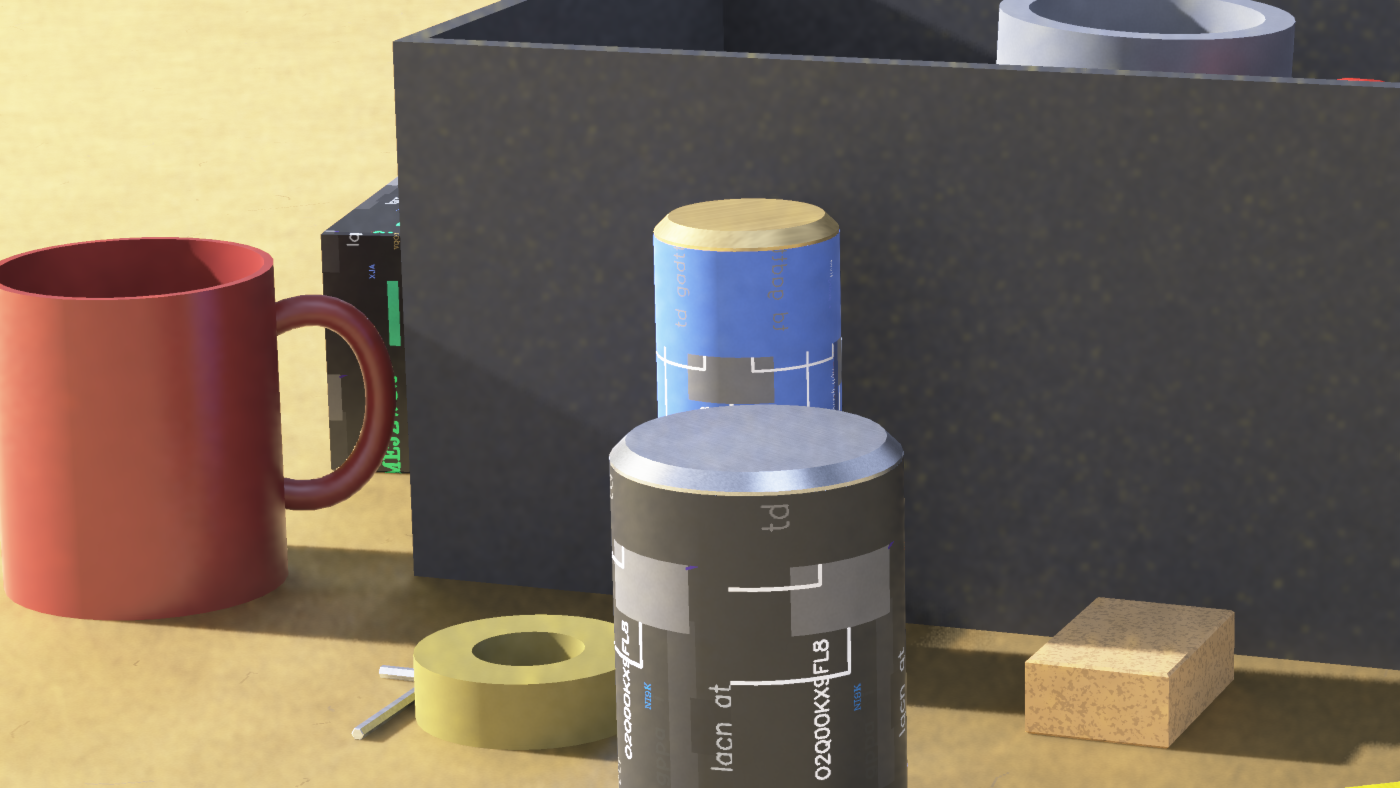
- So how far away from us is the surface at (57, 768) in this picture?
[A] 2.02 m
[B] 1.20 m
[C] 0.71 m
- B
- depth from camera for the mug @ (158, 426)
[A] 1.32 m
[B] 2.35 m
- A
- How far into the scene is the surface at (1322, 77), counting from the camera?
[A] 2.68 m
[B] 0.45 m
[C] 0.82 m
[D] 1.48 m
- D
